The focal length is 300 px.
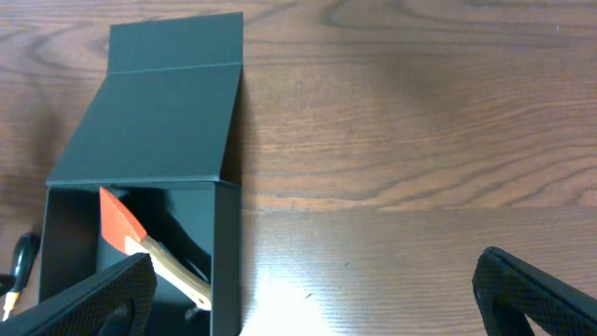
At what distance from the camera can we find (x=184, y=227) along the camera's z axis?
389 millimetres

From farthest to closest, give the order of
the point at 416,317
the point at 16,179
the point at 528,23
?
the point at 16,179, the point at 528,23, the point at 416,317

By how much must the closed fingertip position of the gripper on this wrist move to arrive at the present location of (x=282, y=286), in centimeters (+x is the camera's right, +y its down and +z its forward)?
(-1.6, 11.1, 27.3)

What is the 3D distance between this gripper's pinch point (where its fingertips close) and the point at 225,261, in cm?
25.7

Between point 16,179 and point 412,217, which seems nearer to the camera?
point 412,217

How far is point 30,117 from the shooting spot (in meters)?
0.44

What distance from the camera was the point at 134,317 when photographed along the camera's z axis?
0.281 ft

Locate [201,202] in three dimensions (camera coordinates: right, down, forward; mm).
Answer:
(-121, 46, 391)

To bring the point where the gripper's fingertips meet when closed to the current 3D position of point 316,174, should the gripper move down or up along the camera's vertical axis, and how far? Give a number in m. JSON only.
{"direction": "up", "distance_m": 0.026}

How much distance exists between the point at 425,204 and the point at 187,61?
1.211 ft

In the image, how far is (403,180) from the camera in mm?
368

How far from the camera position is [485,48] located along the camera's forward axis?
0.38 metres

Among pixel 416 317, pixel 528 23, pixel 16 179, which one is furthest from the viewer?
pixel 16 179

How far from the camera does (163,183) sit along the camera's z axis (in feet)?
1.08

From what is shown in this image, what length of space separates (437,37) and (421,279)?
0.30m

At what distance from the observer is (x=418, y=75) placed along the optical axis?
382 millimetres

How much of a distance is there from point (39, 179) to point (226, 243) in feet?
1.01

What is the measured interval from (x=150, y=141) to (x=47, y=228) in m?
0.14

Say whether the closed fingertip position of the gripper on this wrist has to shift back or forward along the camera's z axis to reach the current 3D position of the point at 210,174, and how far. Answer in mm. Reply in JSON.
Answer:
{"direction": "forward", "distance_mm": 218}

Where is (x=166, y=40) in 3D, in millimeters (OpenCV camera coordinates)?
(-185, -181, 431)

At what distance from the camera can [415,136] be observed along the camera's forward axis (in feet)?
1.22

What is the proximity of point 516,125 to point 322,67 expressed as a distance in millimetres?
247

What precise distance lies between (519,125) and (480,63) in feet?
0.29

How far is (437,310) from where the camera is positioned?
34.4 cm

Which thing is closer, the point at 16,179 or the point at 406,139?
the point at 406,139

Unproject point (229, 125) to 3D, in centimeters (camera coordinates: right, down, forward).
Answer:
(-7.7, -4.7, 35.0)

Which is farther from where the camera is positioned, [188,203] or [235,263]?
[188,203]
